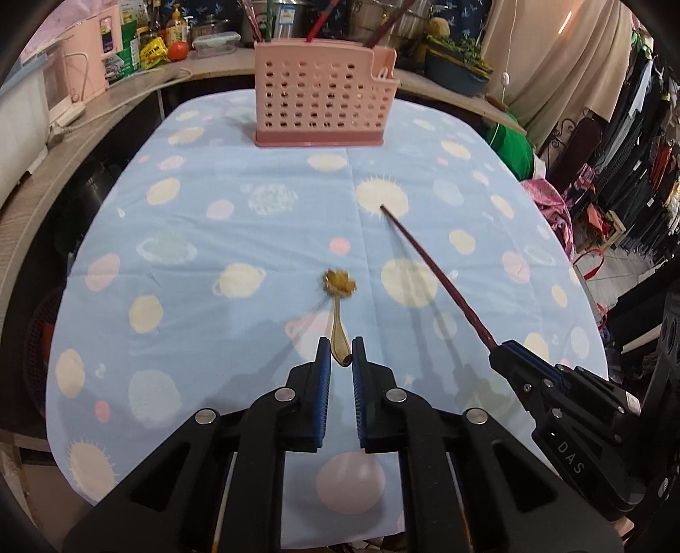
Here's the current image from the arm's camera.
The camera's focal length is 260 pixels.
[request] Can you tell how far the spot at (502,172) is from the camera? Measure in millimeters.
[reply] 397 millimeters
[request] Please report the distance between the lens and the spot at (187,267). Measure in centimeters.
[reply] 20.1 centimeters
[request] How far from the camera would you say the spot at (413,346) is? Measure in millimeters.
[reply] 197 millimeters
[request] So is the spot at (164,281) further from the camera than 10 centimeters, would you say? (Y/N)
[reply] Y
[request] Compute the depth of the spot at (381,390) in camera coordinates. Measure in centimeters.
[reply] 8.4 centimeters
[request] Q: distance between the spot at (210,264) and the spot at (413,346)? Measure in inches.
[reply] 7.2 inches
